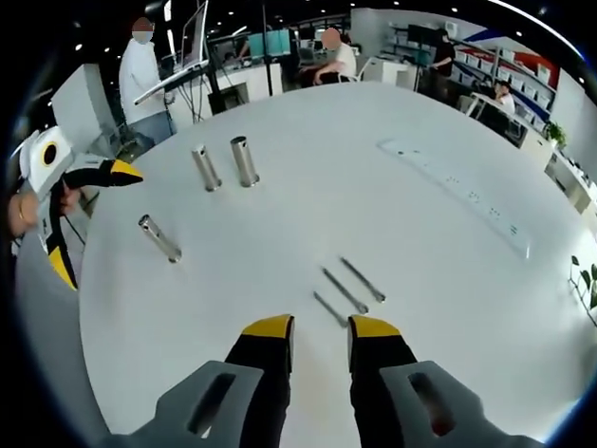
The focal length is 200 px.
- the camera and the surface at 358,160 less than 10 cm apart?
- no
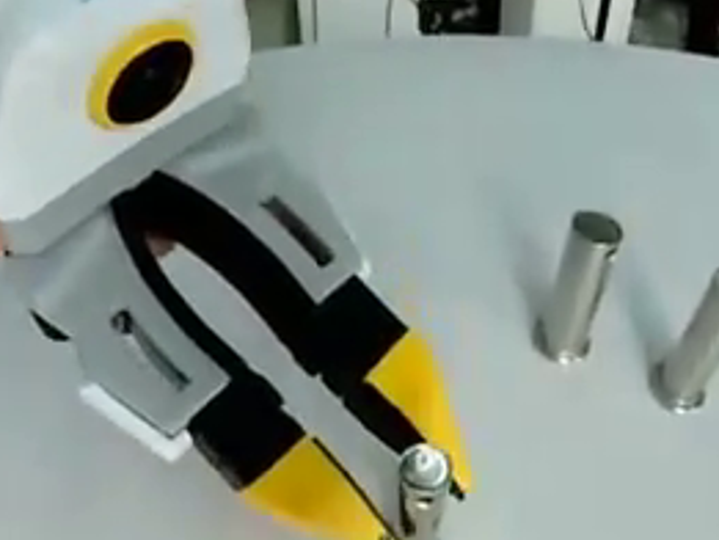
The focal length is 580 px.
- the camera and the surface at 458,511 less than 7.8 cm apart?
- no
